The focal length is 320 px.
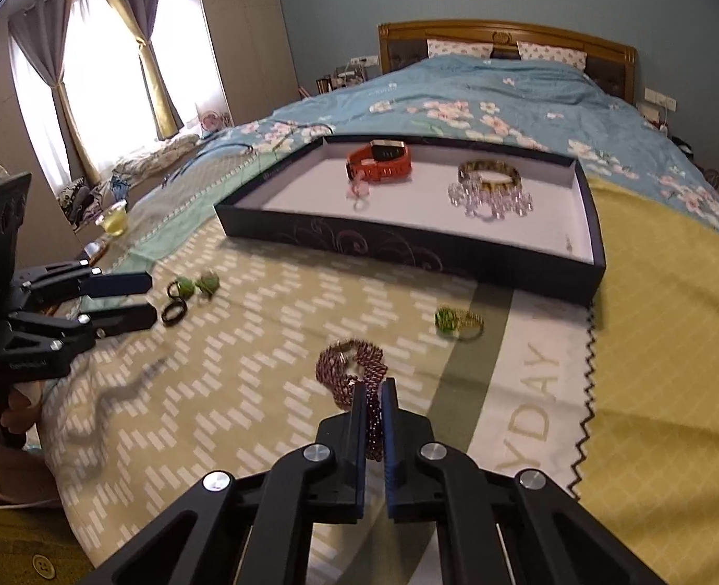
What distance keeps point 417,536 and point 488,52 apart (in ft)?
7.410

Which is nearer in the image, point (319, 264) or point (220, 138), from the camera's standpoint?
point (319, 264)

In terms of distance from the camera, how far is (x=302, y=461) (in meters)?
0.071

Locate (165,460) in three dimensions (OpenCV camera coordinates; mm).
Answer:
(-101, 84, 125)

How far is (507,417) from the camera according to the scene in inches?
4.74

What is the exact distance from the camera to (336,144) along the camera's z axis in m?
0.367

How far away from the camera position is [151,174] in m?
1.723

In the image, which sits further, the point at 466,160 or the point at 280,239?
the point at 466,160

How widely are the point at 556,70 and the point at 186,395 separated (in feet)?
6.631

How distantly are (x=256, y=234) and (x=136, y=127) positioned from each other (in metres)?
2.593

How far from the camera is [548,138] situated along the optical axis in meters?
0.641

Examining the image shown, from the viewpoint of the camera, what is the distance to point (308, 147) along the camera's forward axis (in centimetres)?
35.2

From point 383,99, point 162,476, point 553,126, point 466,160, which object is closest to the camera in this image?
point 162,476

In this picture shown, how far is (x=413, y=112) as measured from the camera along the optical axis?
653mm

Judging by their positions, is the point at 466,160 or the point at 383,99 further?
the point at 383,99

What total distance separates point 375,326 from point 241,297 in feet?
0.322

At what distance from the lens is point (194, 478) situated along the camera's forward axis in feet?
0.387

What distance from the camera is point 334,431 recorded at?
90 millimetres

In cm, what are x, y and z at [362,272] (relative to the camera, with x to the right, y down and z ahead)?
(0.2, -1.3, 20.7)

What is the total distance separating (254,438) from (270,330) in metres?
0.067

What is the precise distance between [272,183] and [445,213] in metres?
0.182

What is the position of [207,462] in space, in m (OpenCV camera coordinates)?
(-0.073, 0.079, 0.125)

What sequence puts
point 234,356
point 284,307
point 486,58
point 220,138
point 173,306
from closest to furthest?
point 234,356 → point 284,307 → point 173,306 → point 220,138 → point 486,58
